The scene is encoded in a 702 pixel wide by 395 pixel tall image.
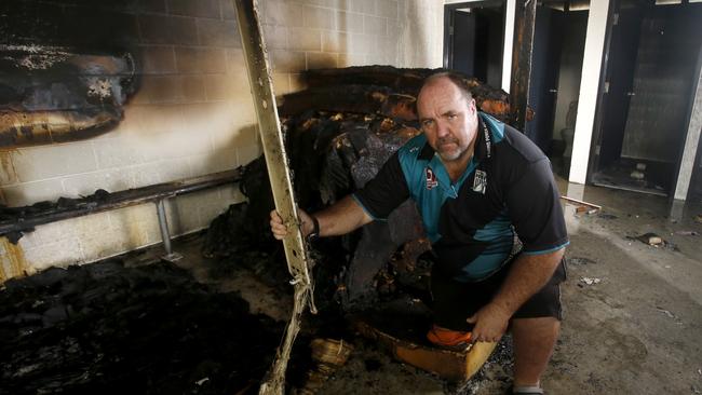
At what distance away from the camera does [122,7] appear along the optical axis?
2922 mm

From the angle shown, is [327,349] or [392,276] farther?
[392,276]

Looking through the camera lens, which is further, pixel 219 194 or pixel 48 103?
pixel 219 194

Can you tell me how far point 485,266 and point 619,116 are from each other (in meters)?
5.27

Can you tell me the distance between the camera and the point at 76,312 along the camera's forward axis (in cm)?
245

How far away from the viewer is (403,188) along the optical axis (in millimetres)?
1897

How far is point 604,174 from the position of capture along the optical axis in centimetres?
543

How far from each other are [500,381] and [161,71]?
10.7 feet

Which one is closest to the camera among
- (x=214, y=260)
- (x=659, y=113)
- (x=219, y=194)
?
(x=214, y=260)

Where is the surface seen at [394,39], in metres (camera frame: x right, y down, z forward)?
(0.61, -2.19, 5.34)

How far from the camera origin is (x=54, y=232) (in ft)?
9.59

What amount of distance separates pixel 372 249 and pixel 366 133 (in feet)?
2.66

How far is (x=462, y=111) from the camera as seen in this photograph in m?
1.55

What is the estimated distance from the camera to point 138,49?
3.05m

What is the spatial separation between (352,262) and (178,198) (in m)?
1.98

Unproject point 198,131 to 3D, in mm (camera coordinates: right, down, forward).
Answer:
(-1398, -608, 3531)

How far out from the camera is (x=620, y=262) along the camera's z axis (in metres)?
2.96

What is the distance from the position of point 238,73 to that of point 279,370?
297 cm

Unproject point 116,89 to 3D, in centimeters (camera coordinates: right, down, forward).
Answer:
(-182, -84, 299)

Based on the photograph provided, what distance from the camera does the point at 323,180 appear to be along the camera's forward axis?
8.57 ft

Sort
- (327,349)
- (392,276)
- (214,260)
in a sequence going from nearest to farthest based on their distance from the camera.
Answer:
1. (327,349)
2. (392,276)
3. (214,260)

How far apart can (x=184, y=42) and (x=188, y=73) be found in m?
0.25

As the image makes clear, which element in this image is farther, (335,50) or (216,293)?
(335,50)
